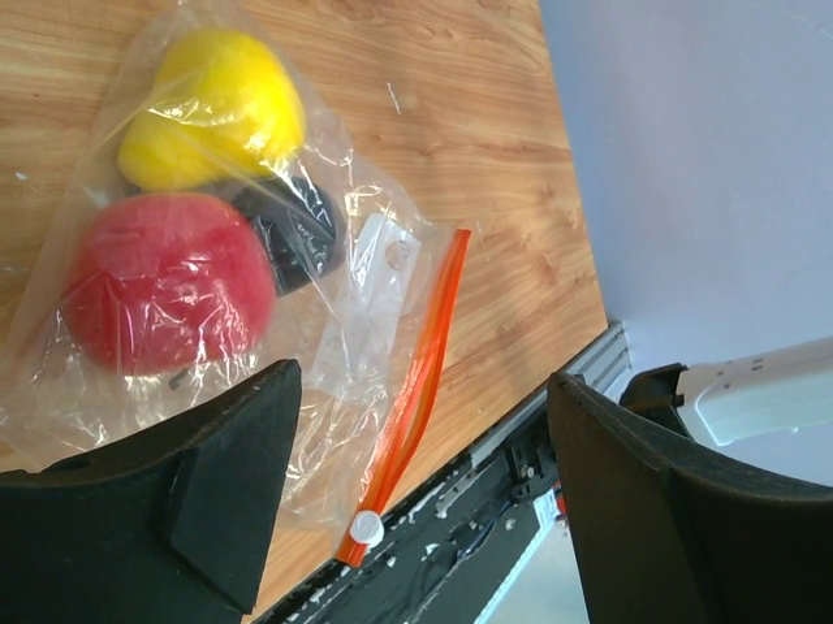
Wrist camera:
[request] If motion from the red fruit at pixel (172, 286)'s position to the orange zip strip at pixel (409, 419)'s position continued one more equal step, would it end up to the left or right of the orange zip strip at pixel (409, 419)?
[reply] right
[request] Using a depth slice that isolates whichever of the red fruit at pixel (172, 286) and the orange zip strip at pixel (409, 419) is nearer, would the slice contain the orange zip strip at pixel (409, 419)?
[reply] no
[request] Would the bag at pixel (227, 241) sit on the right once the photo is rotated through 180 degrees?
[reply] yes
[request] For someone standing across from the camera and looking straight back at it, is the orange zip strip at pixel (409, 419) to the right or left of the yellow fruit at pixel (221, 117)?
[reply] left
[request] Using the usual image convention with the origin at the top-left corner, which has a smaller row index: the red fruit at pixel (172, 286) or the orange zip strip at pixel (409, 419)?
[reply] the red fruit
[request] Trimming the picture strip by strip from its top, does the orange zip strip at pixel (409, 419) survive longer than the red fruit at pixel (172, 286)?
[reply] yes
